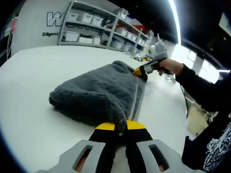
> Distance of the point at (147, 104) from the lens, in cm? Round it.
22 centimeters
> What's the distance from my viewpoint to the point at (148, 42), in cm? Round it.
421 centimeters
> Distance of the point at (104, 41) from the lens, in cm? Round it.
286 centimeters
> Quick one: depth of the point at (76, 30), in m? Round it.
1.92 meters
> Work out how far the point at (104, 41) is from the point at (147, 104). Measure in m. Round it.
3.26 meters
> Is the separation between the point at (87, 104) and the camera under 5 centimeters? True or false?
false
